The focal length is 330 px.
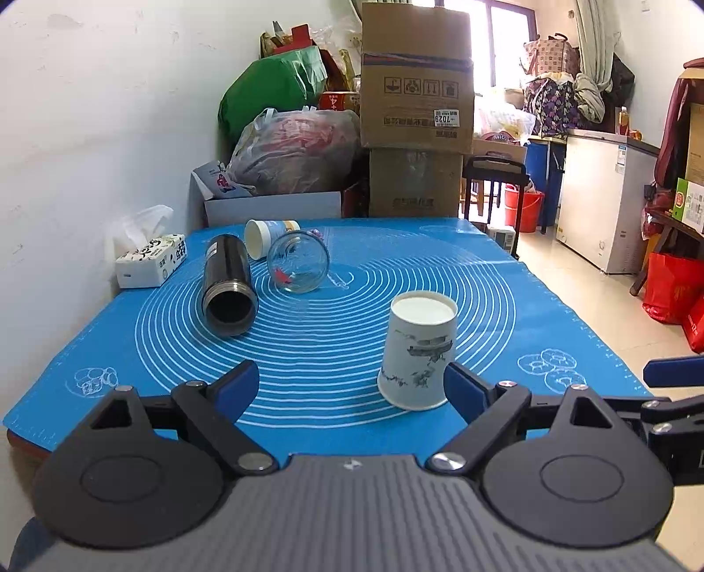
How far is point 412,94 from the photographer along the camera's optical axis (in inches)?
24.68

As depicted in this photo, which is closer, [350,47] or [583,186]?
[350,47]

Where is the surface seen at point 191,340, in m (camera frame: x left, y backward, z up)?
(0.183, -0.338, -0.060)

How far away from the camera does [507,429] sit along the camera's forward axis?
0.233 ft

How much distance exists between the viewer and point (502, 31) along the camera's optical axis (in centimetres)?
232.2

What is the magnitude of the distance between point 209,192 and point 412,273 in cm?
61.4

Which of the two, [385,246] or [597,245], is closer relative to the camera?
[385,246]

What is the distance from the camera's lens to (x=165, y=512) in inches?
1.55

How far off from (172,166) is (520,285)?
0.738 meters

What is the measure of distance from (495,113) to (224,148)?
0.848m

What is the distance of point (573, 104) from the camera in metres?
1.639

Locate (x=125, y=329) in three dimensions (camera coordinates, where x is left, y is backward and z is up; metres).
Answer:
(0.295, -0.350, -0.055)

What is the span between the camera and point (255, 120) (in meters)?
0.799

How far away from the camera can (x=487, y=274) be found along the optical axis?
1.568 feet

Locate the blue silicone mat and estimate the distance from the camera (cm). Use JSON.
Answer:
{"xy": [506, 282], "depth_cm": 45.1}

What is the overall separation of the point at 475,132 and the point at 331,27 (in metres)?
0.949

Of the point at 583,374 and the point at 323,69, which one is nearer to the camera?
the point at 583,374

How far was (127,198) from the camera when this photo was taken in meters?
0.480
